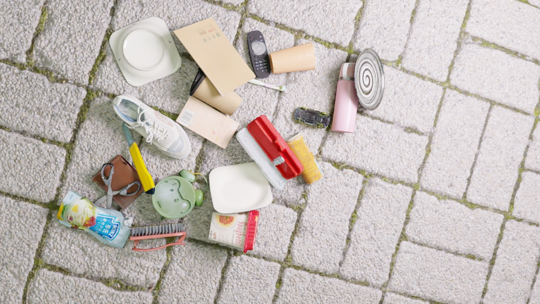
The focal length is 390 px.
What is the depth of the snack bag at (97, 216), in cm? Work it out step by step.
Edges: (60, 204), (129, 235)
Real span across the line of sight ≈ 20.1 cm
Span in the image = sqrt((129 - 60)^2 + (235 - 204)^2) = 76 px
Depth = focal length * real span / span in the image = 390 * 20.1 / 76 = 103.1 cm
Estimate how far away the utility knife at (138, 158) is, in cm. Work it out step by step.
Edges: (123, 123), (152, 194)
Real span across the line of sight ≈ 20.7 cm
Span in the image = sqrt((152 - 123)^2 + (194 - 123)^2) = 77 px
Depth = focal length * real span / span in the image = 390 * 20.7 / 77 = 104.8 cm
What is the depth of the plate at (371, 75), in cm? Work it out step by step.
Edges: (367, 48), (371, 110)
Real span across the line of sight ≈ 17.9 cm
Span in the image = sqrt((371 - 367)^2 + (110 - 48)^2) = 62 px
Depth = focal length * real span / span in the image = 390 * 17.9 / 62 = 112.6 cm
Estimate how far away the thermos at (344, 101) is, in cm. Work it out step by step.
Edges: (351, 62), (342, 132)
Real span across the line of sight ≈ 20.4 cm
Span in the image = sqrt((351 - 342)^2 + (132 - 62)^2) = 71 px
Depth = focal length * real span / span in the image = 390 * 20.4 / 71 = 112.1 cm
